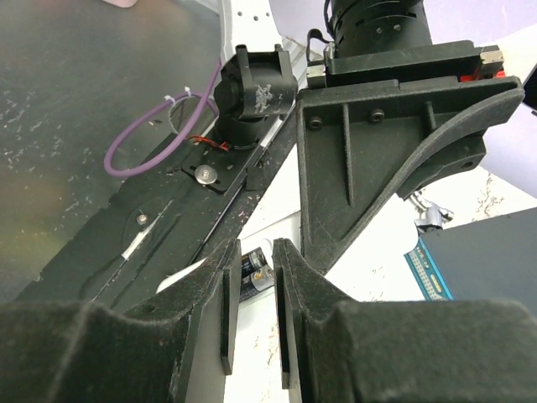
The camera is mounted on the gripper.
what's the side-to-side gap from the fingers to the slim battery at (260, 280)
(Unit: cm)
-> 0.1 cm right
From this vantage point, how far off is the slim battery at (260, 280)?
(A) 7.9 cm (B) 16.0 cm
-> B
